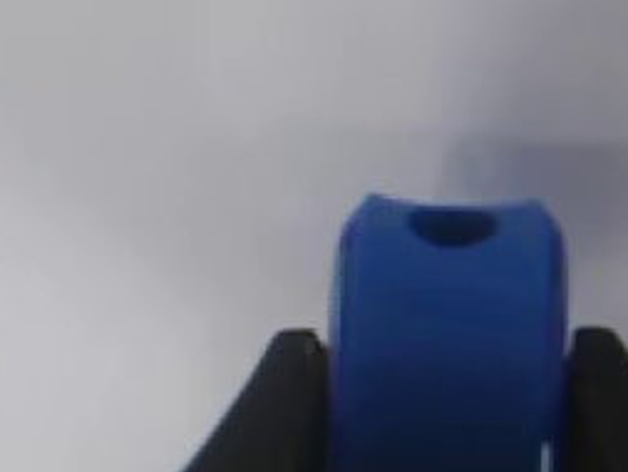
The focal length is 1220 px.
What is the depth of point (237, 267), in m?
0.150
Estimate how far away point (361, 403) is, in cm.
9.9
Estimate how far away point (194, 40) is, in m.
0.136
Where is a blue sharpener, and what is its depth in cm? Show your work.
Position in the image: (450, 299)
Opposite edges: (330, 447), (551, 458)
Size in pixels = √((551 - 330)² + (458 - 447)²) = 221 px
True size ≈ 1.8 cm
Depth = focal length · true size / size in pixels = 1220 · 1.8 / 221 = 9.9 cm
